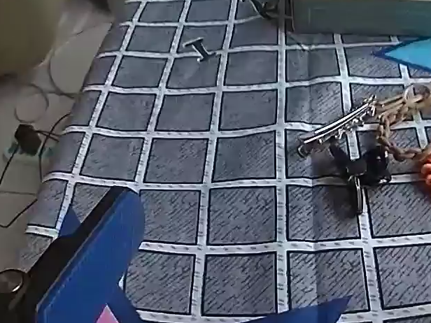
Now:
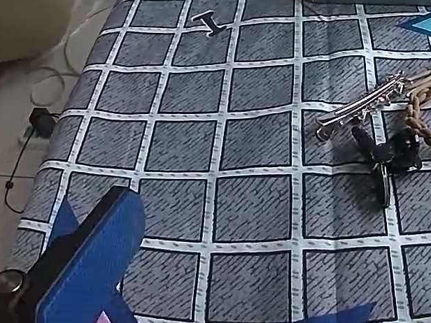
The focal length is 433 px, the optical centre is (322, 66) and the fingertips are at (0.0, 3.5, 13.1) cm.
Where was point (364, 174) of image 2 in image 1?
[340, 186]
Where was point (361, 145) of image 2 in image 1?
[337, 161]
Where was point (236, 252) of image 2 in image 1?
[228, 253]
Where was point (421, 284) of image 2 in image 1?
[391, 280]
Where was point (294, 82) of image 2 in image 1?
[278, 104]
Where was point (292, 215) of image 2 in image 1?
[277, 221]
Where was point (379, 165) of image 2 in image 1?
[353, 178]
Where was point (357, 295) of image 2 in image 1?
[335, 289]
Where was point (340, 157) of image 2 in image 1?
[319, 171]
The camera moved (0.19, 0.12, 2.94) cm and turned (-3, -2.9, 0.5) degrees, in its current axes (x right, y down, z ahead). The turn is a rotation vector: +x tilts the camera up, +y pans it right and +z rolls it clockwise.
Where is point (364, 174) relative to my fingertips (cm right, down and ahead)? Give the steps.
In image 1: (340, 186)
Lens distortion: small
Corrected for the turn = (340, 186) rotated by (3, 2.9, -0.5) degrees = (363, 162)
Shift in y = 162 - 174 = -12 px
Pixels from centre = 162 - 66 = 96 px
Depth = (focal length · move down - pixels from centre · move ahead) / shift = (433 · 0.12 - 96 · 2.94) / (-12) = (51.96 - 282.24) / (-12) = -230.28 / (-12) = 19.2 cm
Right of the camera = (x - centre x) · depth / focal length = (364 - 322) · 19.2 / 433 = 1.9 cm
Down from the camera = (y - centre y) · depth / focal length = (174 - 66) · 19.2 / 433 = 4.8 cm
Offset = (right, down, depth) - fingertips = (1.9, 4.8, 19.2) - (0.0, 3.5, 13.1) = (1.9, 1.3, 6.1) cm
Between the fingers? no
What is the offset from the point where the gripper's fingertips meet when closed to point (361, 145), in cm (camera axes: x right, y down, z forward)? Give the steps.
In image 1: (337, 161)
Lens distortion: small
Corrected for the turn = (337, 161) rotated by (3, 2.9, -0.5) degrees = (359, 138)
Shift in y = 138 - 145 = -7 px, too small to triangulate
Depth ≈ 20.2 cm
Right of the camera = (x - centre x) · depth / focal length = (361 - 322) · 20.2 / 433 = 1.8 cm
Down from the camera = (y - centre y) · depth / focal length = (145 - 66) · 20.2 / 433 = 3.7 cm
Offset = (right, down, depth) - fingertips = (1.8, 3.7, 20.2) - (0.0, 3.5, 13.1) = (1.8, 0.2, 7.1) cm
Between the fingers? no
